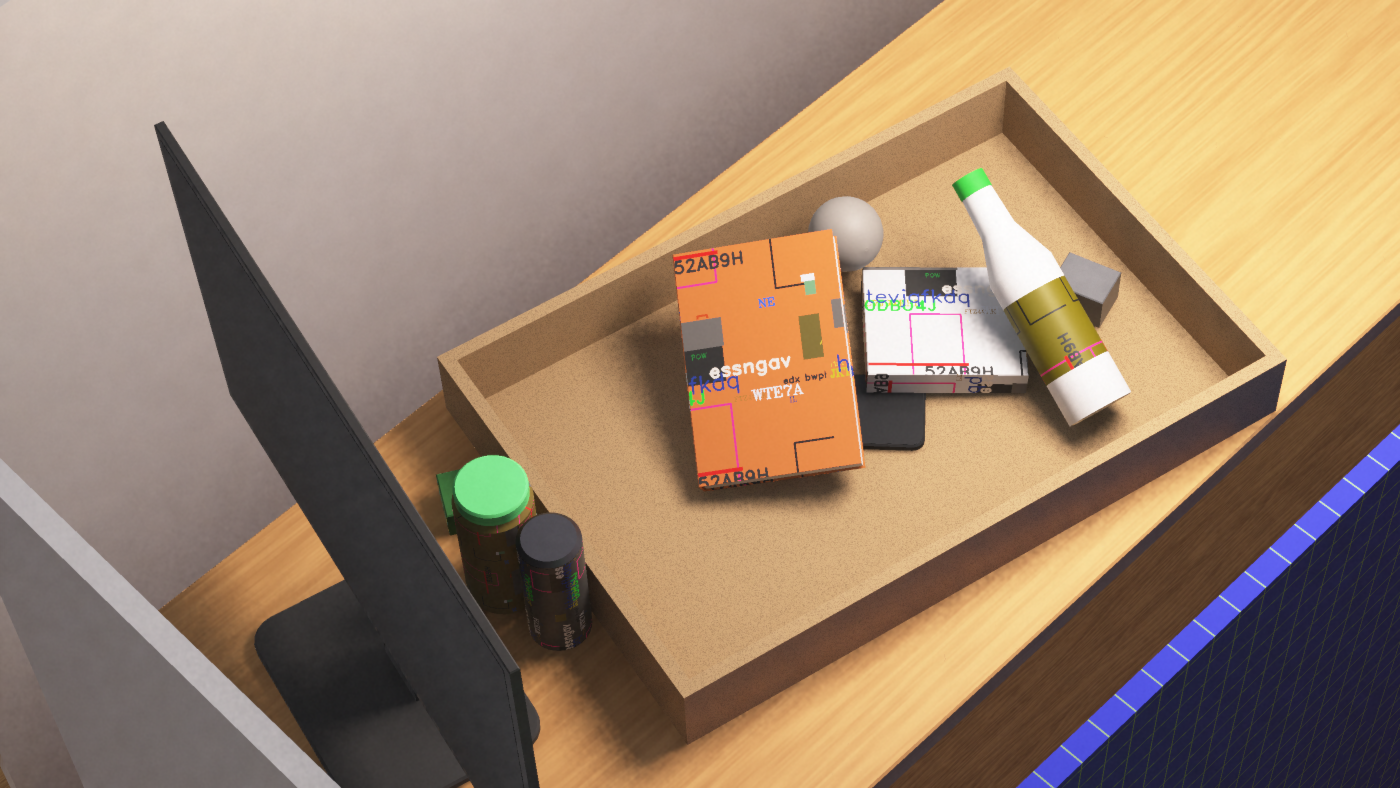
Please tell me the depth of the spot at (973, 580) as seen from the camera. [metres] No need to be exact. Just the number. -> 2.4
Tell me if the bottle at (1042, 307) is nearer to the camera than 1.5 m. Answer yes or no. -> no
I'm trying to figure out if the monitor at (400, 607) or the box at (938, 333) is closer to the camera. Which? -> monitor
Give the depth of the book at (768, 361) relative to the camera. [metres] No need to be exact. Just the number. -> 2.4
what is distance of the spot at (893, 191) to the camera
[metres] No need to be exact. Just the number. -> 2.6
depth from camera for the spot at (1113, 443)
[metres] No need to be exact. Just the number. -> 2.4
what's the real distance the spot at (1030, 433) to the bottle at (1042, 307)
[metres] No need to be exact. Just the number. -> 0.1
